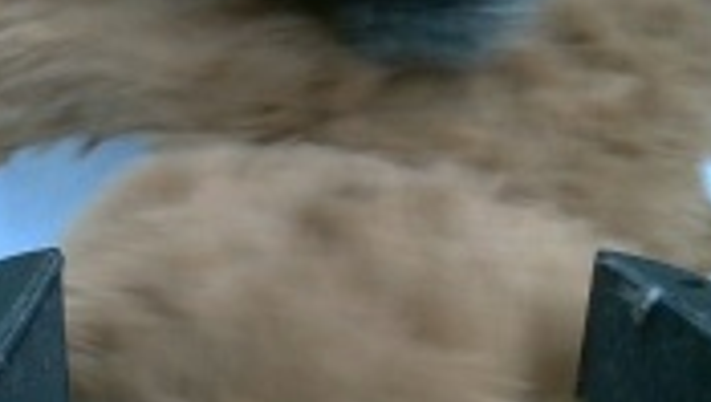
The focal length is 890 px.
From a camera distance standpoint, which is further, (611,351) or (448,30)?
(448,30)

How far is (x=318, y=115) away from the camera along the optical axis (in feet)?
0.512

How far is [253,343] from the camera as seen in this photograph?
0.123 meters

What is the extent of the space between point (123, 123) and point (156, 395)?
0.064 metres

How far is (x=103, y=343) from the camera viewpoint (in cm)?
11.9

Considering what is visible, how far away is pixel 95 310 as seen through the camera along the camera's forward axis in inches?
4.86

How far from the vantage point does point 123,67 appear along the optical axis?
153 millimetres

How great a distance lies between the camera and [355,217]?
0.139m

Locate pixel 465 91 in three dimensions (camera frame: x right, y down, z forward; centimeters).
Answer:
(1.8, -1.9, 15.8)

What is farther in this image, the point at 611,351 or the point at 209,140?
the point at 209,140

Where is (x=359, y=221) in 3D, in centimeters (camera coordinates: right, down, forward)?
(0.0, 0.3, 13.9)

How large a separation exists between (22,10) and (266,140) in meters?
0.049

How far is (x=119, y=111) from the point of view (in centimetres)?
15.7

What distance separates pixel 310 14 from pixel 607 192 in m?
0.061

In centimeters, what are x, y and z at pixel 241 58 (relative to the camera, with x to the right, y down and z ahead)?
(-2.0, -2.4, 15.3)

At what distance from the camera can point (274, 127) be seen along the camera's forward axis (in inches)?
6.15

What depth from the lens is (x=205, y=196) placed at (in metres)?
0.143

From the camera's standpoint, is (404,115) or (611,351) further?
(404,115)

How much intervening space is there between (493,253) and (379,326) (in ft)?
0.063

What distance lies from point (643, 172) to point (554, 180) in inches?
0.69
